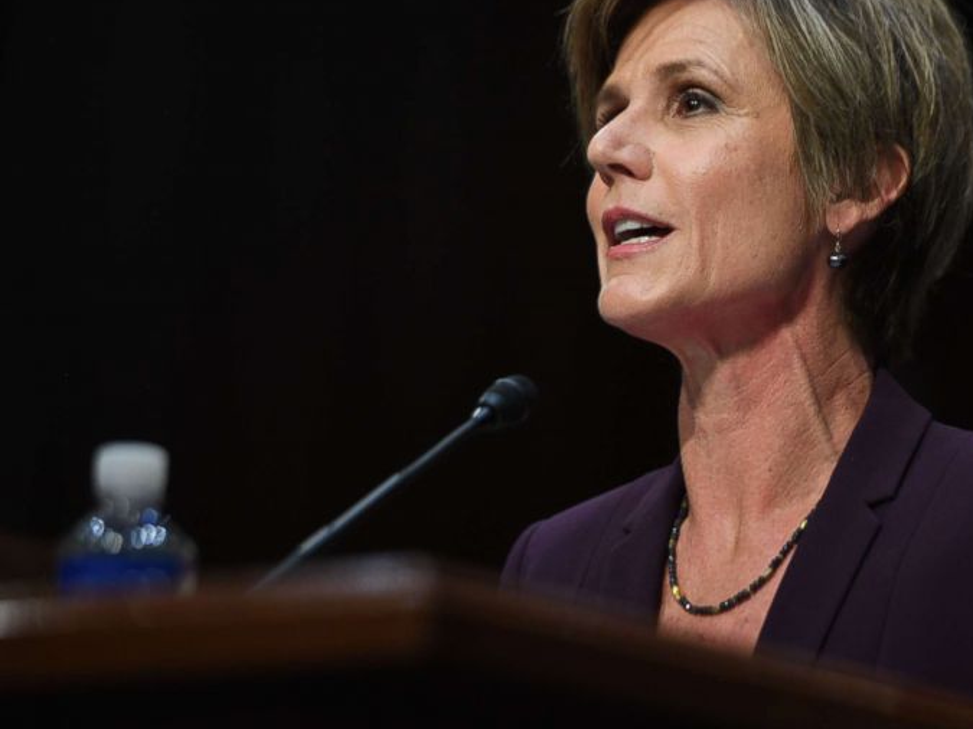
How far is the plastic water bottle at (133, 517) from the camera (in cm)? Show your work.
Endpoints: (125, 441), (125, 591)
True size ≈ 5.5 cm
Size in the image = 591 - 441 = 150 px
Focal length ≈ 6740 px
Distance = focal length × true size / size in the image = 6740 × 5.5 / 150 = 247.1 cm
